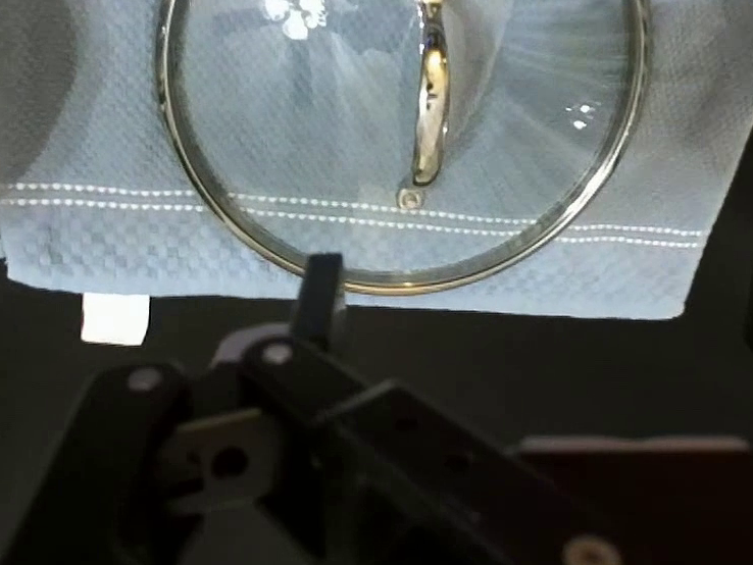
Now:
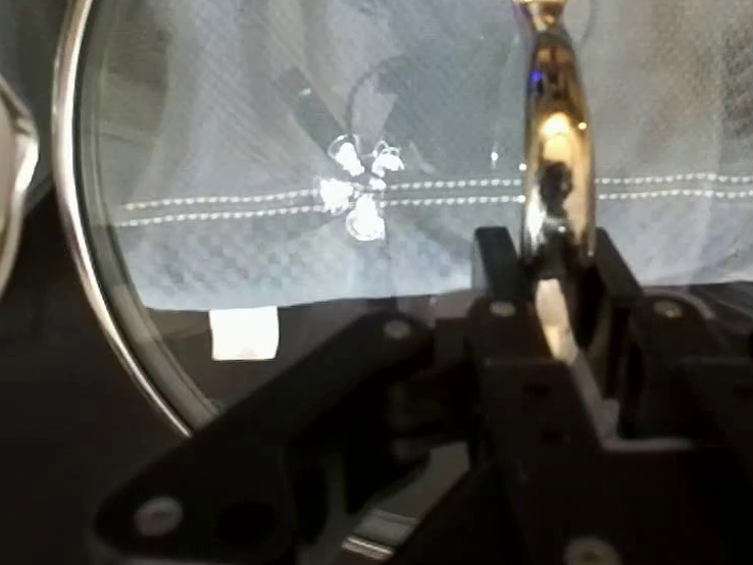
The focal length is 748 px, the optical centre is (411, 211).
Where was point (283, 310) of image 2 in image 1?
[155, 300]
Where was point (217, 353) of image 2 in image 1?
[86, 335]
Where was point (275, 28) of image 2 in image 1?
[181, 43]
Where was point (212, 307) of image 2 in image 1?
[87, 290]
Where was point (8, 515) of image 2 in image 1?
out of view
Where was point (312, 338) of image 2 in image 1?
[181, 329]
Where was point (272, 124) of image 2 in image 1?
[168, 129]
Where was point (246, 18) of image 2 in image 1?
[155, 31]
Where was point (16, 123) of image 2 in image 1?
out of view
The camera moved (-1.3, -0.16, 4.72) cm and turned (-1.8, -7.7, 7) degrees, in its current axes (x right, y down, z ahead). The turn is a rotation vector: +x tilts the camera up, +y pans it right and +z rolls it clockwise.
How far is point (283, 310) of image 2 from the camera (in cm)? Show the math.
In image 1: (155, 300)
Lens distortion: small
Without the rotation = (155, 300) rotated by (1.8, 7.7, -7) degrees = (274, 297)
Disparity in y = 297 − 310 = -13 px
Pixels from centre = 297 − 211 = 86 px
Depth = (focal length × move down − pixels from centre × move ahead) / disparity = (748 × (-0.16) − 86 × 4.72) / (-13) = (-119.68 − 405.92) / (-13) = -525.6 / (-13) = 40.4 cm
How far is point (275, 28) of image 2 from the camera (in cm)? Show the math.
In image 1: (181, 43)
Lens distortion: small
Without the rotation = (181, 43) rotated by (1.8, 7.7, -7) degrees = (266, 47)
Disparity in y = 47 − 28 = 19 px
Pixels from centre = 47 − 211 = -164 px
Depth = (focal length × move down − pixels from centre × move ahead) / disparity = (748 × (-0.16) − (-164) × 4.72) / 19 = (-119.68 − (-774.08)) / 19 = 654.4 / 19 = 34.4 cm
